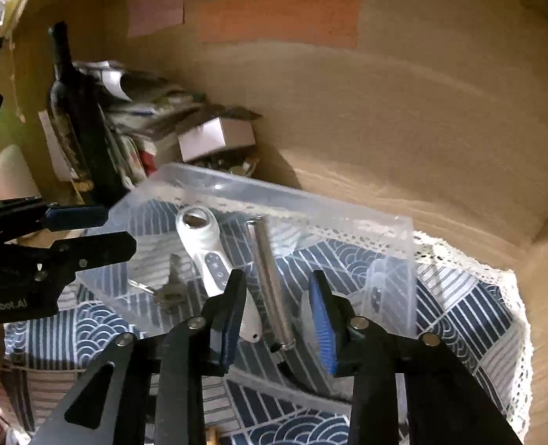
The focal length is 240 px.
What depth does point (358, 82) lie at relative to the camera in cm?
21.2

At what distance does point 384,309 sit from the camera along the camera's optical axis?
0.18 metres

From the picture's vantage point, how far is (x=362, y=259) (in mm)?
244

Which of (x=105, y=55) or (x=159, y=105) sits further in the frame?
(x=105, y=55)

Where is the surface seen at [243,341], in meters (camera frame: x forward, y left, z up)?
(0.181, 0.025, -0.098)

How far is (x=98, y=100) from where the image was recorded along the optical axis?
220 millimetres

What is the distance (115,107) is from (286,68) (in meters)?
0.23

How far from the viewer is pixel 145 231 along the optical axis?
0.780 feet

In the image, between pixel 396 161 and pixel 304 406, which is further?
pixel 396 161

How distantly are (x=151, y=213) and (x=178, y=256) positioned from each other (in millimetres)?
56

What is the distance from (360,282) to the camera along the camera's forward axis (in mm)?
227

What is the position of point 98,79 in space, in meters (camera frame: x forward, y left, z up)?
(0.202, 0.223, 0.179)

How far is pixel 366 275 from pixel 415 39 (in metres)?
0.25

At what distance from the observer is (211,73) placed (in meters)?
0.28

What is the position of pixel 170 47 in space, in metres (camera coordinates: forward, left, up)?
(0.269, 0.159, 0.266)

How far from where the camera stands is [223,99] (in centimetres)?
29.8

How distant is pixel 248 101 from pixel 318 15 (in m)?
0.14

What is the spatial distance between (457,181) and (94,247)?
0.34m

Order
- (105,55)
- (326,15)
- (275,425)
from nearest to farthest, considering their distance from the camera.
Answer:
(275,425) < (326,15) < (105,55)

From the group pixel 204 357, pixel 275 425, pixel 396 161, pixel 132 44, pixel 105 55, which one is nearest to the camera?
pixel 204 357

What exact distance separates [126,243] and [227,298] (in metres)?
0.08

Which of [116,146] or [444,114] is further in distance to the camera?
[116,146]

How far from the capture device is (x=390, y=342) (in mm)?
65
